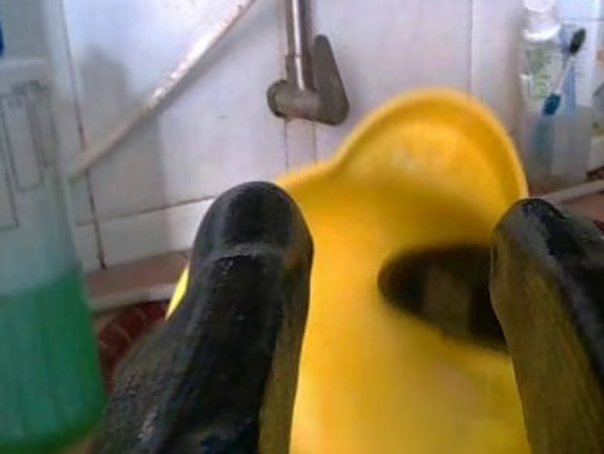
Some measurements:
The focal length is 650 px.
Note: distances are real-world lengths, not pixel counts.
* **spatial distance the spot at pixel (152, 282) to the spot at pixel (65, 234):** 18.3 cm.
* **depth at the spot at pixel (16, 297):** 27.6 cm.
* **sensor-to-spot at pixel (152, 282) distance:** 46.8 cm.
